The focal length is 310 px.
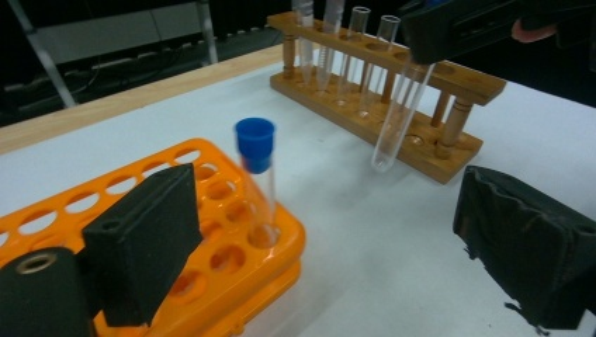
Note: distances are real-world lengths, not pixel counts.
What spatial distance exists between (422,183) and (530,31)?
15.7cm

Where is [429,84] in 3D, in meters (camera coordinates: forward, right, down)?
(0.235, 0.101, -0.065)

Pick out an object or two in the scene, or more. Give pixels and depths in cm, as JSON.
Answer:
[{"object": "wooden test-tube stand", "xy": [387, 56], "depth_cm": 25.5}]

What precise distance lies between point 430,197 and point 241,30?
2.37 meters

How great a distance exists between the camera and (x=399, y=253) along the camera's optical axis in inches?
8.37

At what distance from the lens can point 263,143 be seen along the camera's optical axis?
120 millimetres

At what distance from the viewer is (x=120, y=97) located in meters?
0.41

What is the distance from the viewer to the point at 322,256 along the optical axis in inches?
8.26

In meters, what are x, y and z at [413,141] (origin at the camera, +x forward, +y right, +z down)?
(0.286, 0.109, -0.027)

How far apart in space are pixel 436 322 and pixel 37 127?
44.5 centimetres

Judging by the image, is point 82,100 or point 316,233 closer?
point 316,233

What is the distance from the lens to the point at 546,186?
26.5cm

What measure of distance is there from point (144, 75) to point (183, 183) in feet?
6.48

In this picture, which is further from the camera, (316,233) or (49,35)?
(49,35)

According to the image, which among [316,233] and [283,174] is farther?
[283,174]

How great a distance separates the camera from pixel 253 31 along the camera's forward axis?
2379 mm

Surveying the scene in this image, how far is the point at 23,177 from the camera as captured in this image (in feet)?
0.86

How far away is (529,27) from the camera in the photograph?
0.398 feet
